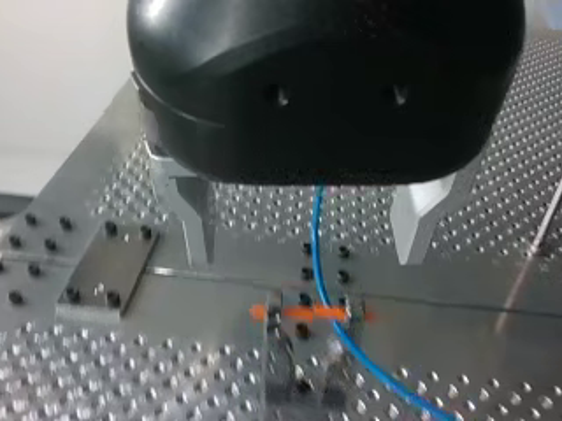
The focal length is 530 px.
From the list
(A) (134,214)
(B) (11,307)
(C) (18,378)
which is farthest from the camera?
(A) (134,214)

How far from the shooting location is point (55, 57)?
62.90 inches

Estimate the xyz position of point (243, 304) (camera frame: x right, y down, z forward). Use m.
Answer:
(-0.028, 0.071, 0.398)

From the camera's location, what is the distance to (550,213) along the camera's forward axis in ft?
1.47

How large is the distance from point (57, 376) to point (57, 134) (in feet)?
5.20

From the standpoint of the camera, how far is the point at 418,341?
38.0cm

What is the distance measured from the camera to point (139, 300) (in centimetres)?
39.6

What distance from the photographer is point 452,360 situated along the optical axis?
0.37 m

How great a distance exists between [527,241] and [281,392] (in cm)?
36.2

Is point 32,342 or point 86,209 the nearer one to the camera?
point 32,342

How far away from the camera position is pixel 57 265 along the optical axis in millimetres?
421

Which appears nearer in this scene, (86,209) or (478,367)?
(478,367)

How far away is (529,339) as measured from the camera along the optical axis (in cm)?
38.7

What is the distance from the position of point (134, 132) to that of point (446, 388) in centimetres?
42.5

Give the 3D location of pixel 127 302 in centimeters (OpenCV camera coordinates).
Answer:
(-11.4, 6.9, 39.2)

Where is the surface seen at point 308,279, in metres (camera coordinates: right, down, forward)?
(0.022, 0.055, 0.424)

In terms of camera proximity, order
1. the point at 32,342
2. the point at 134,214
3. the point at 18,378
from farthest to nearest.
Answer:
1. the point at 134,214
2. the point at 32,342
3. the point at 18,378

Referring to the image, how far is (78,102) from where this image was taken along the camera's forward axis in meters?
1.68

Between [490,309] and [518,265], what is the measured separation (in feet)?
0.21

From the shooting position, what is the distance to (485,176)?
56.6 cm

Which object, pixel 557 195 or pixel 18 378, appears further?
pixel 557 195

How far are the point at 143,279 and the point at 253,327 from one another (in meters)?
0.10

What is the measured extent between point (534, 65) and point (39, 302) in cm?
77.1
